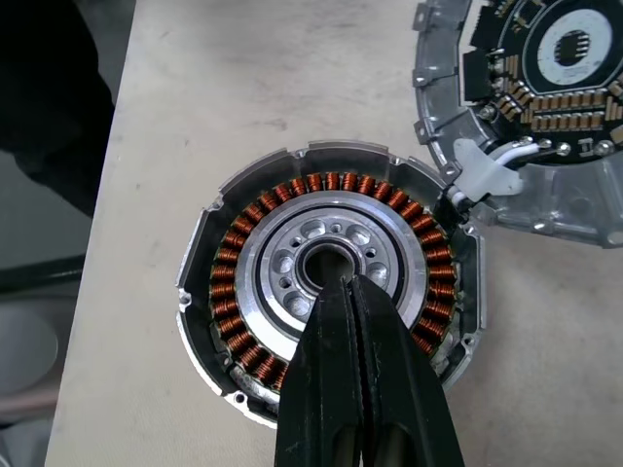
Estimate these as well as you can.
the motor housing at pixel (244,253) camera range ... 11.0 centimetres
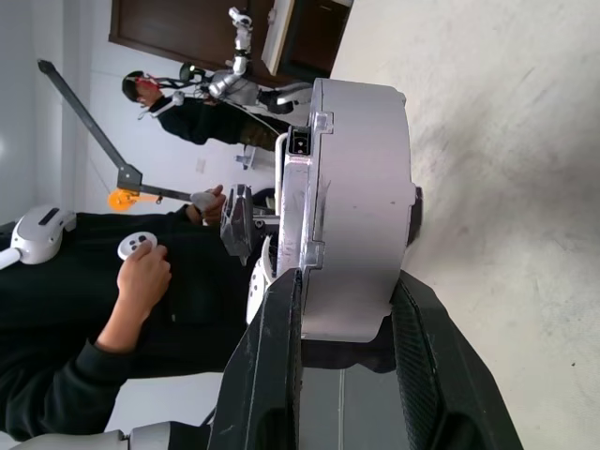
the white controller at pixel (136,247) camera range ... 68.5 centimetres
